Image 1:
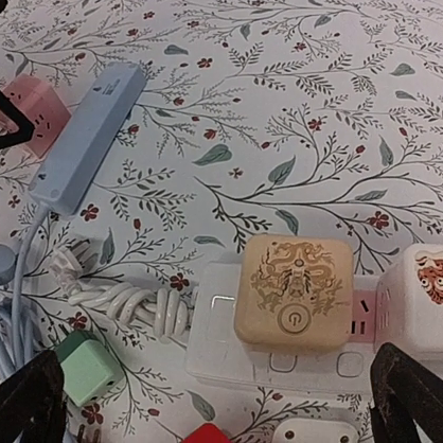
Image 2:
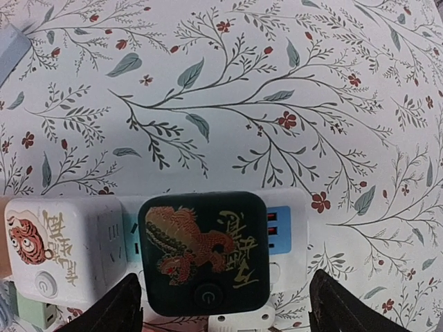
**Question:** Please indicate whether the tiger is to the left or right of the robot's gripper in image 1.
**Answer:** right

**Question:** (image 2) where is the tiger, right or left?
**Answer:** left

